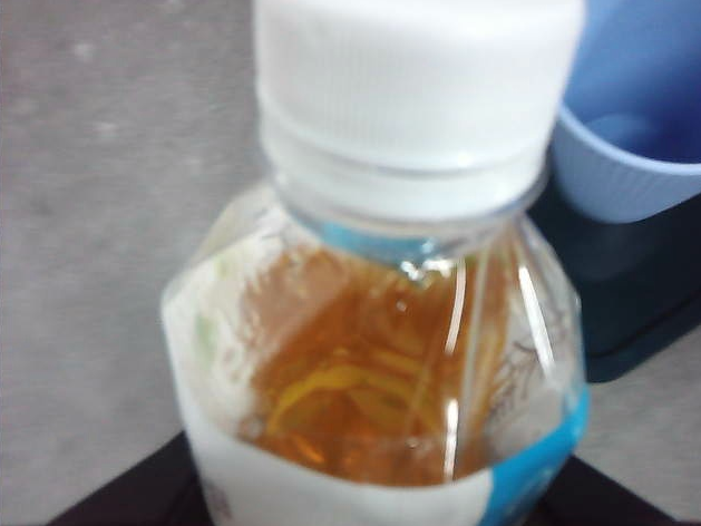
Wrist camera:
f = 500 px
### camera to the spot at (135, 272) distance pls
It's 33.4 centimetres away.

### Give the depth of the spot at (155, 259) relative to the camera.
Somewhere near 33.1 centimetres.

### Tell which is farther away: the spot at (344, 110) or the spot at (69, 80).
The spot at (69, 80) is farther.

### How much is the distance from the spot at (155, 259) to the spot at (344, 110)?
Estimated: 15.8 centimetres.

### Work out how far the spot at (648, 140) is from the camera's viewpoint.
About 23.9 centimetres.

